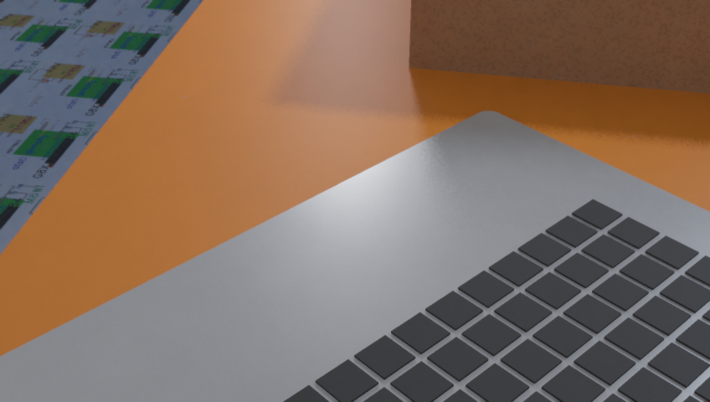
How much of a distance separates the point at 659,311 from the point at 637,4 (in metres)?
0.218

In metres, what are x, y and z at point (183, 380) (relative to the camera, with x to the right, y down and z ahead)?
(-0.062, 0.065, 0.336)

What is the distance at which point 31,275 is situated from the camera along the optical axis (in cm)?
40.4

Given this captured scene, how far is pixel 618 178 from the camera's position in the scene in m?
0.444

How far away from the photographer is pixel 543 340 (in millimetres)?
351

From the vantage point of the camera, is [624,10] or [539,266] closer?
[539,266]

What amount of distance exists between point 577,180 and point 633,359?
0.392 ft

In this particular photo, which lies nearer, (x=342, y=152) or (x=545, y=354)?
(x=545, y=354)

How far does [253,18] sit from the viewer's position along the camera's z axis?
626 millimetres

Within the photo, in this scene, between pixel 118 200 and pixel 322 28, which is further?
pixel 322 28

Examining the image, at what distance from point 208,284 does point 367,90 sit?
0.202 m

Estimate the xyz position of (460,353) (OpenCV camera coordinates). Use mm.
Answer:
(39, 56, 346)

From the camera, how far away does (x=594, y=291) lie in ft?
1.229

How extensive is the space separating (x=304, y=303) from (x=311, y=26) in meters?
0.291

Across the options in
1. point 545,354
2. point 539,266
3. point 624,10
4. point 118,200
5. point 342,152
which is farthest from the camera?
point 624,10

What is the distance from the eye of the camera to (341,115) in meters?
0.519

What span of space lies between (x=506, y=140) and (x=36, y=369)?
0.826 feet

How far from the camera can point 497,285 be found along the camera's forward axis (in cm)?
37.8

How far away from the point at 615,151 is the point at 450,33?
0.124m

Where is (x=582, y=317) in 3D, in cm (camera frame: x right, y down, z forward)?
(8.8, 4.5, 36.2)

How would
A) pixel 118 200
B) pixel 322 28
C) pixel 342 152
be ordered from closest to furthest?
pixel 118 200
pixel 342 152
pixel 322 28

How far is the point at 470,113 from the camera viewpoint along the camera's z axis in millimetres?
520

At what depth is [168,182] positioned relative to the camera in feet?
1.519
